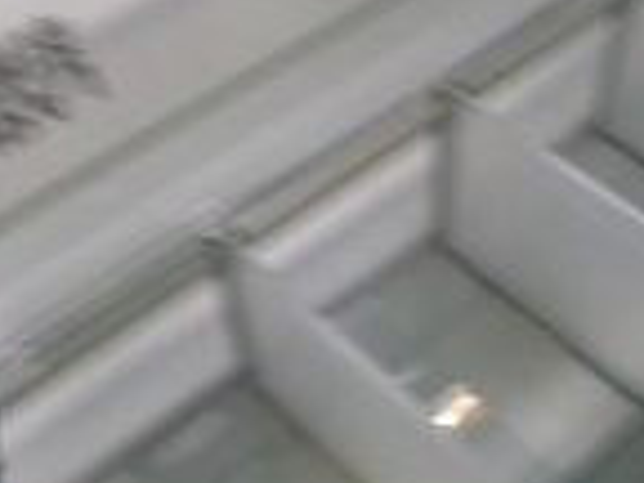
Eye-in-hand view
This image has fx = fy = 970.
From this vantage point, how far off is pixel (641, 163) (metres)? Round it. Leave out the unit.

0.21

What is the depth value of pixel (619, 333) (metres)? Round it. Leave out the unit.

0.17

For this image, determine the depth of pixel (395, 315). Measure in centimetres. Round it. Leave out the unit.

19

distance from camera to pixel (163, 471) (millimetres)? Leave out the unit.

167

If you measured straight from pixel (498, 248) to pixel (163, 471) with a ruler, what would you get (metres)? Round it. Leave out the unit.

0.07

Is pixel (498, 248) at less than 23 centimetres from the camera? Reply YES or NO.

YES.

